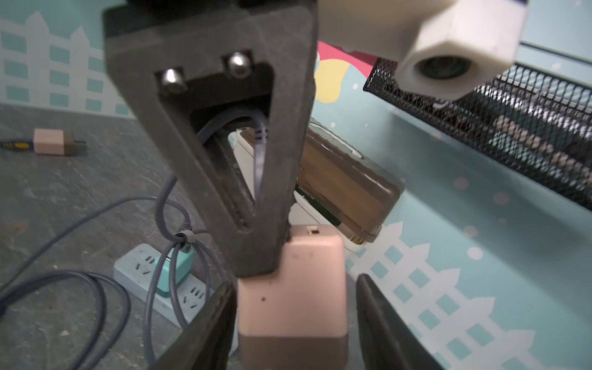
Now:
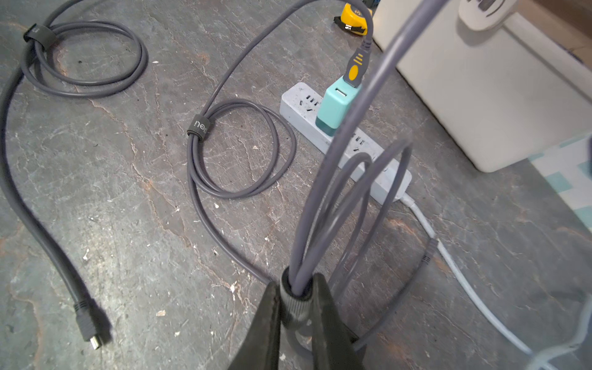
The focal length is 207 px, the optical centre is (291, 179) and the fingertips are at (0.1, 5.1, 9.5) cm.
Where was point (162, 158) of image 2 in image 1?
out of view
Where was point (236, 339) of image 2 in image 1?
out of view
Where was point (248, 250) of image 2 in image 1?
out of view
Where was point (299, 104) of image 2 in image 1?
[135, 269]
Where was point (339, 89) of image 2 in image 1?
[170, 257]
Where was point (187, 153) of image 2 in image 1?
out of view
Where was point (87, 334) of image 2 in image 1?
out of view
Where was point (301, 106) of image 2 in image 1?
[137, 270]
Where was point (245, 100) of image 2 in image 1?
[67, 271]
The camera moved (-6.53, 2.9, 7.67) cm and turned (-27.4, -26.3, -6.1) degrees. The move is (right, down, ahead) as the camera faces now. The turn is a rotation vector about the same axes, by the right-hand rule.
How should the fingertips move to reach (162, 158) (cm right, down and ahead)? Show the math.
Match in image 1: out of view, so can't triangulate
Depth ≈ 21.3 cm
Right of the camera ≈ -13.3 cm
Down from the camera ≈ -2.0 cm
Offset = (right, down, depth) − fingertips = (-13.3, -2.0, 21.3) − (0.1, 5.1, 9.5) = (-13.4, -7.1, 11.8) cm
Between the fingers? no
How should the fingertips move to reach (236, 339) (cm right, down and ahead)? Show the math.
Match in image 1: out of view, so can't triangulate
Depth ≈ 16.5 cm
Right of the camera ≈ -4.4 cm
Down from the camera ≈ 11.9 cm
Offset = (right, down, depth) − fingertips = (-4.4, 11.9, 16.5) − (0.1, 5.1, 9.5) = (-4.5, 6.8, 7.0) cm
Between the fingers? no
